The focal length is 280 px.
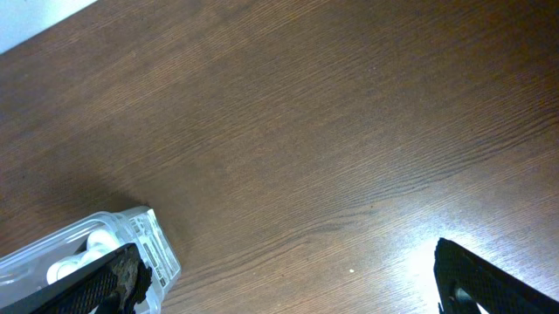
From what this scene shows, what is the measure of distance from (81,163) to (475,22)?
1.832 ft

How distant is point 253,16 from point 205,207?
0.866 ft

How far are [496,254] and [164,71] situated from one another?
0.503m

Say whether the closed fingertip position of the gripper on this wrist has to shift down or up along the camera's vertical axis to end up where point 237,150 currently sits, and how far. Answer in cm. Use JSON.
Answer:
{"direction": "up", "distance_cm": 4.2}

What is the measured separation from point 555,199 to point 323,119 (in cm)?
31.3

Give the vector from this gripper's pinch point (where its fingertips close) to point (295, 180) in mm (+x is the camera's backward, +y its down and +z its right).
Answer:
(-283, -3, 25)

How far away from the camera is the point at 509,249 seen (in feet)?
1.200

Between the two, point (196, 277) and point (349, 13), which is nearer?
point (349, 13)

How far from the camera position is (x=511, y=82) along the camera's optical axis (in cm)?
35.7

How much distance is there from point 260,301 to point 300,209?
0.456ft

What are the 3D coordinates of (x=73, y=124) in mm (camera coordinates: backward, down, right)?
(-393, -44, -284)

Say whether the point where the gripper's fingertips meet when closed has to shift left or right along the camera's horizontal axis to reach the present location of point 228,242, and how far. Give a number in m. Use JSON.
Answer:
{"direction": "left", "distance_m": 0.066}

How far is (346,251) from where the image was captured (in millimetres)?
378

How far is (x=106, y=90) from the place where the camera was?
1.275ft

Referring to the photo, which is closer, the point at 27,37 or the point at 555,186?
the point at 555,186

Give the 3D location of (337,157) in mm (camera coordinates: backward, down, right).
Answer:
(-373, 2, 80)

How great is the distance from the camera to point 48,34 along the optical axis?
39.1cm

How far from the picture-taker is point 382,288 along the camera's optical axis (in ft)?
1.238

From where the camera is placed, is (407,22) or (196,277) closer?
(407,22)

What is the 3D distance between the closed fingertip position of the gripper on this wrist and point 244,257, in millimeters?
312

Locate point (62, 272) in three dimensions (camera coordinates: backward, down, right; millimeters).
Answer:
(-274, 114, -210)

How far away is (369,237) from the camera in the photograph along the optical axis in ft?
1.231

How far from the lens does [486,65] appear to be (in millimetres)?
358

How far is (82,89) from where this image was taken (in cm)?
39.0

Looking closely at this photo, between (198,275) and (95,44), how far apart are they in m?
0.350
